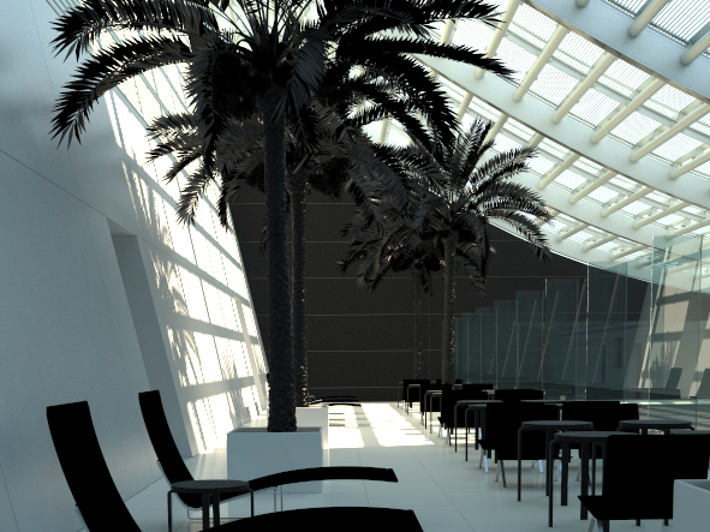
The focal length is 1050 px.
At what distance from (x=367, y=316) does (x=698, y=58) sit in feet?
64.5

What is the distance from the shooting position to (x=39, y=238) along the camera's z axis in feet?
32.5

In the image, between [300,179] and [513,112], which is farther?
[513,112]

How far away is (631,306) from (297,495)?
5422mm

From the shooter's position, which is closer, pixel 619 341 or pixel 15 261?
pixel 15 261

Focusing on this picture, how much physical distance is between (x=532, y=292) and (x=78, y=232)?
1013 centimetres

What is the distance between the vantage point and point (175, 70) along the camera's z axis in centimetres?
2912

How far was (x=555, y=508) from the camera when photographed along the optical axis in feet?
31.3

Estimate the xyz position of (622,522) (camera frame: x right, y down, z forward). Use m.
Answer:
(2.28, 2.15, 8.62)

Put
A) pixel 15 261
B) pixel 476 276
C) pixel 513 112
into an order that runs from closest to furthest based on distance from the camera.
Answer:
pixel 15 261
pixel 513 112
pixel 476 276

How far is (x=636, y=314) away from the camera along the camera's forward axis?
13.4m

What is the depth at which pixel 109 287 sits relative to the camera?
1254 cm

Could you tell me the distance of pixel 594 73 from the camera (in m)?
20.2

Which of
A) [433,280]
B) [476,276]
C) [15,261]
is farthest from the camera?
[433,280]

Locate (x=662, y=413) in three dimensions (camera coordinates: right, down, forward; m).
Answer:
(3.24, 1.54, 10.94)

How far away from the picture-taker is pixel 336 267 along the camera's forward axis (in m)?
34.1

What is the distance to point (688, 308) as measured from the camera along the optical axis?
1105cm

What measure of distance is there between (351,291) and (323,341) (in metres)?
1.95

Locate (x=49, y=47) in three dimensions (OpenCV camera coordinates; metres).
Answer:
(-3.51, -2.44, 12.91)

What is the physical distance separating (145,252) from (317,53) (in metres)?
6.53

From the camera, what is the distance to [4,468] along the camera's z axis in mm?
7132

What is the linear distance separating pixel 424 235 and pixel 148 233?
9.71m
